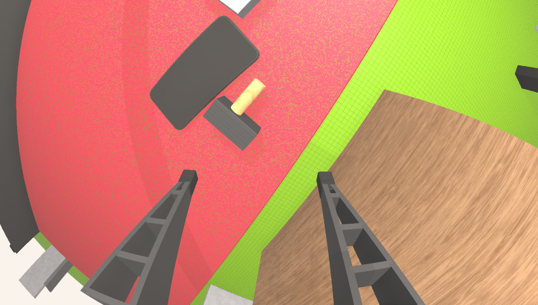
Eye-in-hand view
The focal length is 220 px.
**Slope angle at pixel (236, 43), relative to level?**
0°

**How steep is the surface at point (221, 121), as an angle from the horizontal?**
0°

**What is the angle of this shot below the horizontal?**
68°

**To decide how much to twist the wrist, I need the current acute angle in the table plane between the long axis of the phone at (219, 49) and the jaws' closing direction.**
40°

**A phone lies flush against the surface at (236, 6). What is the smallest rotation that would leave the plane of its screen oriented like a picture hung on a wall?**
90°

